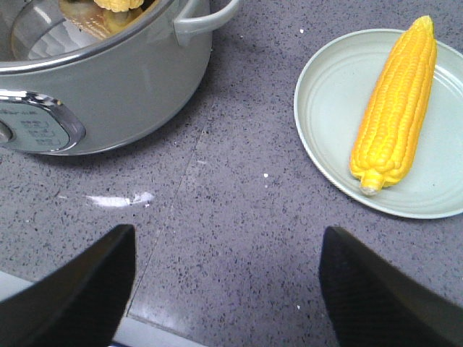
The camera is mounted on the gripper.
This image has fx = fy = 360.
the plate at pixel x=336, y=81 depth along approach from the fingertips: 0.27 metres.
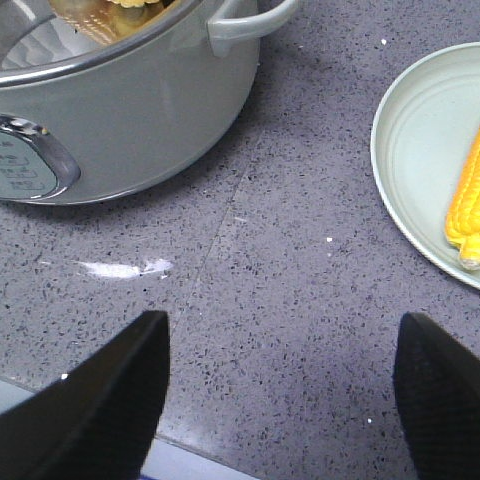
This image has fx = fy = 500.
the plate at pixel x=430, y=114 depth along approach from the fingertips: 0.27 metres.
